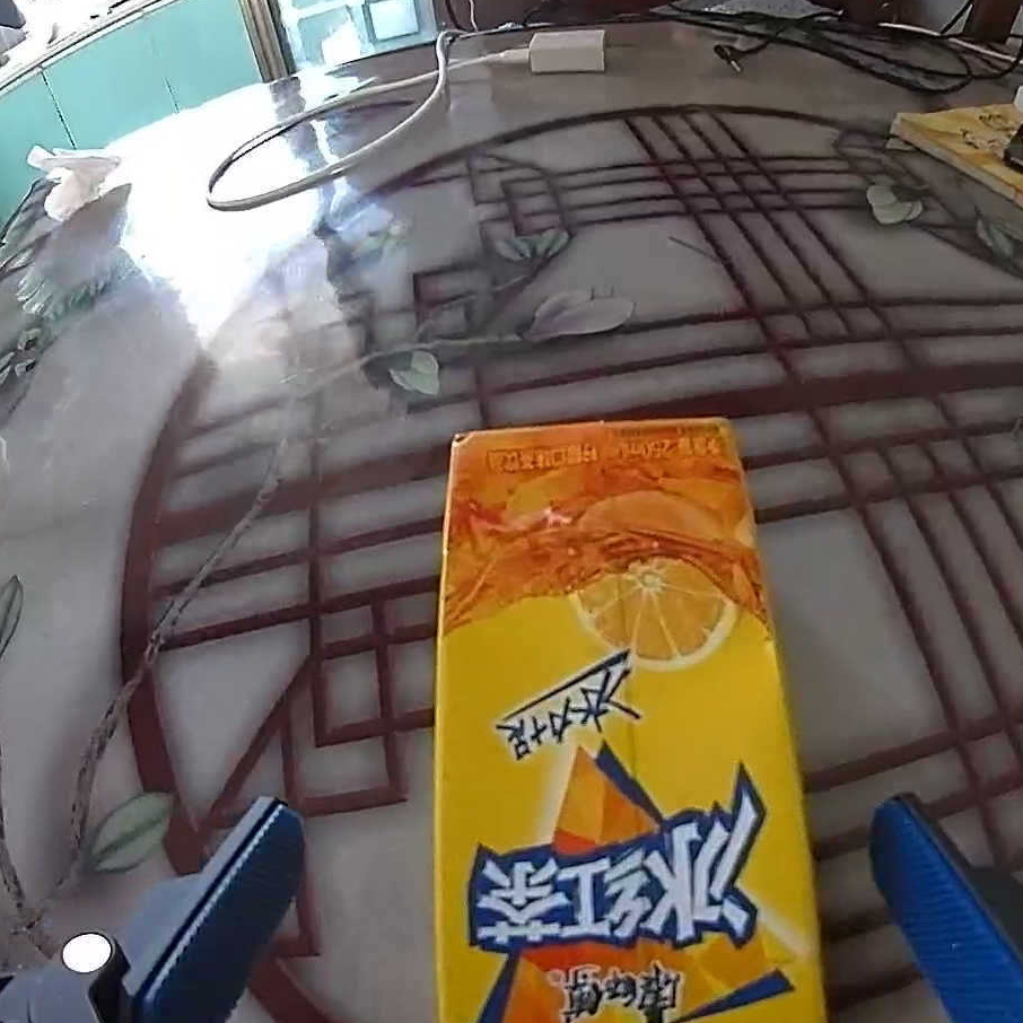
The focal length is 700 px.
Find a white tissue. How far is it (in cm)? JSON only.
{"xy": [77, 174], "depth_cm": 28.2}
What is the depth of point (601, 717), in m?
0.105
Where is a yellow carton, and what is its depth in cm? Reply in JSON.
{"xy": [629, 953], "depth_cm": 8.8}
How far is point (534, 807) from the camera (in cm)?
9.9
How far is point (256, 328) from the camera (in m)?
0.212
